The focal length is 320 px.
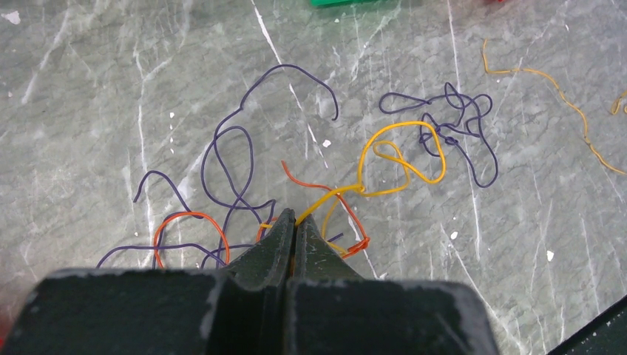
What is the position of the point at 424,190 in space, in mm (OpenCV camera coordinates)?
(102, 10, 290)

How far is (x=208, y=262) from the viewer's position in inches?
9.48

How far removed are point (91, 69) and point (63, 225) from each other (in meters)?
0.12

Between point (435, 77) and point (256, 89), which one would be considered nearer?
point (256, 89)

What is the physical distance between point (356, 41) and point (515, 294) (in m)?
0.28

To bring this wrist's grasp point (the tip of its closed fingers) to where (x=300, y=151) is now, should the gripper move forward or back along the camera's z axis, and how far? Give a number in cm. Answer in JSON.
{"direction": "forward", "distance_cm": 12.1}

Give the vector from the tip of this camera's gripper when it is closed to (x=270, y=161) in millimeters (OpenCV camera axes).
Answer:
(-29, -32, 114)

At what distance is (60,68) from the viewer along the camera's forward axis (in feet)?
0.79

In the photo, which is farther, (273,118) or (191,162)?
(273,118)

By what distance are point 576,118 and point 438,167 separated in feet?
0.61

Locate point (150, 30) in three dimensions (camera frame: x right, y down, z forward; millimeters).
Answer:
(-134, -123, 260)

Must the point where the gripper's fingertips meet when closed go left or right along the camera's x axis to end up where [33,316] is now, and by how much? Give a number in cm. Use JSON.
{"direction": "left", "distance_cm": 2.1}

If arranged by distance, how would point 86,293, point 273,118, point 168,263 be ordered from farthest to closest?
point 273,118, point 168,263, point 86,293

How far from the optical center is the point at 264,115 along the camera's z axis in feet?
0.88

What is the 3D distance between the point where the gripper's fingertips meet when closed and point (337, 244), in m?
0.12

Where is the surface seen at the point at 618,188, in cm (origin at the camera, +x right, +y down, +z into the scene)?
(33.0, 1.0, 34.0)

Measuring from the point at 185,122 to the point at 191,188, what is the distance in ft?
0.18

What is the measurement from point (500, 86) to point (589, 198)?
0.15 meters

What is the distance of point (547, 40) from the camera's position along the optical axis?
356 millimetres

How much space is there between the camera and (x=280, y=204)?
0.26 meters

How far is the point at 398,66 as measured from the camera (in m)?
0.31

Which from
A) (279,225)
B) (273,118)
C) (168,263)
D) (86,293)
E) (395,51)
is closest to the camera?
(86,293)

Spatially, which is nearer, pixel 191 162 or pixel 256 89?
pixel 191 162

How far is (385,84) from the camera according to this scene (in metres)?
0.30

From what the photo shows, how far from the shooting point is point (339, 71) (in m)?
0.29

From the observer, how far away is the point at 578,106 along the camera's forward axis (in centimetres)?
34.9
